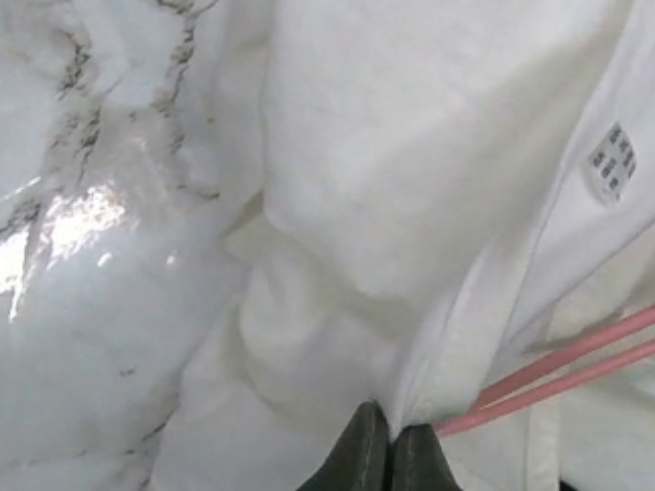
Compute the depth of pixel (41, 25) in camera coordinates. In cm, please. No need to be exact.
Close to 27 centimeters.

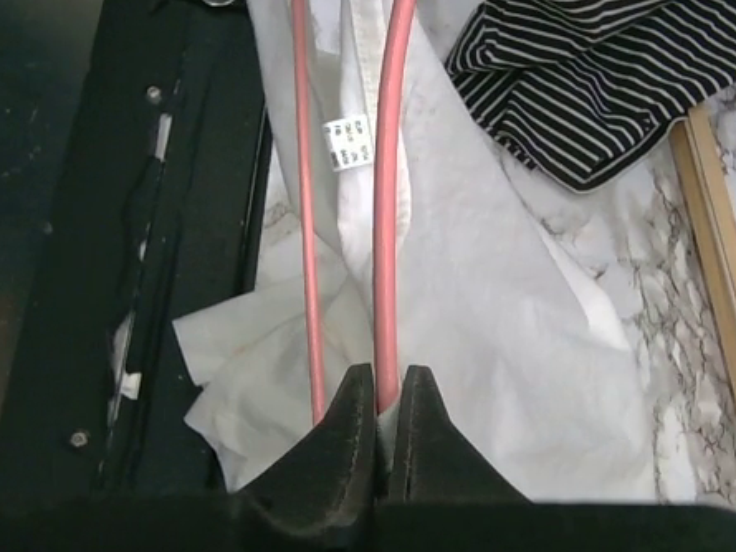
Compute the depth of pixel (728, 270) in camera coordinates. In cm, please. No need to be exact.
Close to 43 centimeters.

